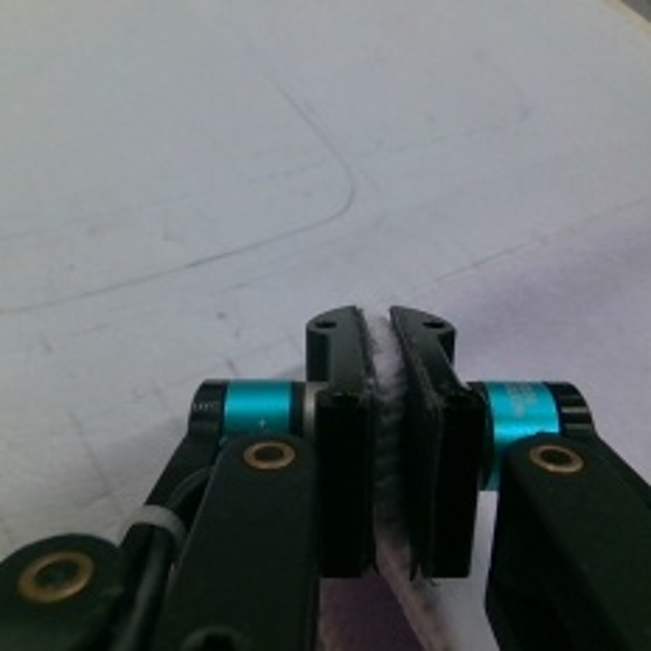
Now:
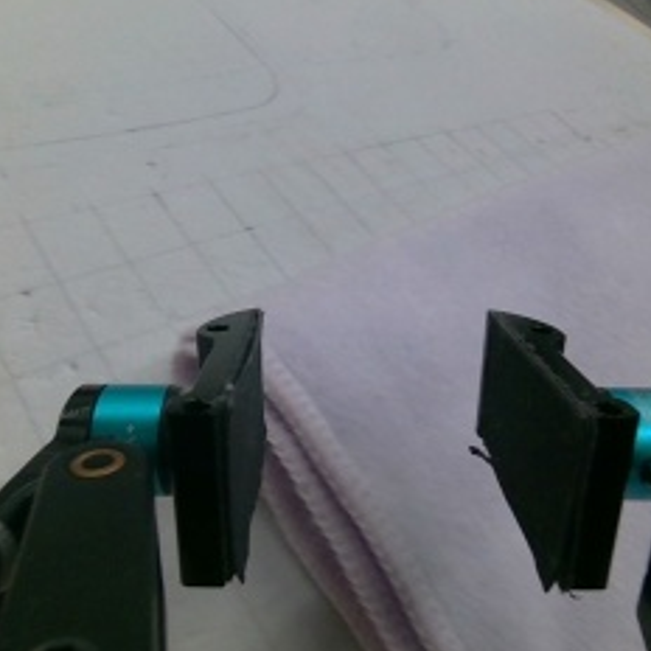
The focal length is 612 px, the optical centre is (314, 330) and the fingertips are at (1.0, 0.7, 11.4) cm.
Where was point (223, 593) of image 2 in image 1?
out of view
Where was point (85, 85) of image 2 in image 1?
[136, 198]
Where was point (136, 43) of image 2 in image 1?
[191, 131]
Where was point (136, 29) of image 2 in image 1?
[189, 110]
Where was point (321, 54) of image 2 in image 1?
[396, 136]
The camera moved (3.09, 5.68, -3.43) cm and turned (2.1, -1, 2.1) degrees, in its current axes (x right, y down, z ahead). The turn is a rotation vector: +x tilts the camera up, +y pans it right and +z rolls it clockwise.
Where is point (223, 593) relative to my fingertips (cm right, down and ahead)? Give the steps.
In image 1: out of view, so can't triangulate
Depth by eye ≈ 12.0 cm
Right of the camera = (x - centre x) × depth / focal length = (223 - 314) × 12.0 / 612 = -1.8 cm
Down from the camera = (y - centre y) × depth / focal length = (593 - 330) × 12.0 / 612 = 5.2 cm
From the fingertips = (right, down, depth) - fingertips = (-1.8, 5.2, 12.0) - (1.0, 0.7, 11.4) = (-2.8, 4.5, 0.6) cm
Would the fingertips close on that exact spot? no
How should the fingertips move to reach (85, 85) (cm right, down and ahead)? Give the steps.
In image 1: (136, 198)
Lens distortion: small
Corrected for the turn = (136, 198) rotated by (-2.1, 1, -2.1) degrees = (144, 228)
Disparity in y = 228 - 85 = 143 px
Pixels from centre = 228 - 330 = -102 px
Depth = (focal length × move down - pixels from centre × move ahead) / disparity = (612 × 5.68 - (-102) × (-3.43)) / 143 = (3476.16 - 349.86) / 143 = 3126.3 / 143 = 21.9 cm
Right of the camera ≈ -8.3 cm
Down from the camera ≈ -8.9 cm
From the fingertips = (right, down, depth) - fingertips = (-8.3, -8.9, 21.9) - (1.0, 0.7, 11.4) = (-9.3, -9.6, 10.5) cm
Would the fingertips close on that exact spot? no
